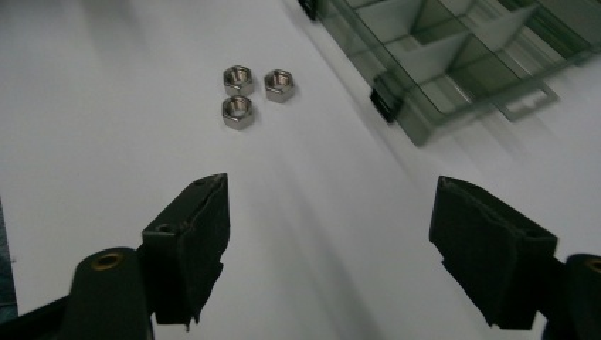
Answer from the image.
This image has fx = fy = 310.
What's the z-distance of the nuts from the camera (cm)?
23.0 cm
The box is how far from the camera (cm)?
23.0 cm
What is the true 3D distance from the nuts at (248, 92) to the box at (455, 64) (cm)?
15.7 cm
Can you tell whether the nuts is broader than 1 cm? (yes/no)
Yes
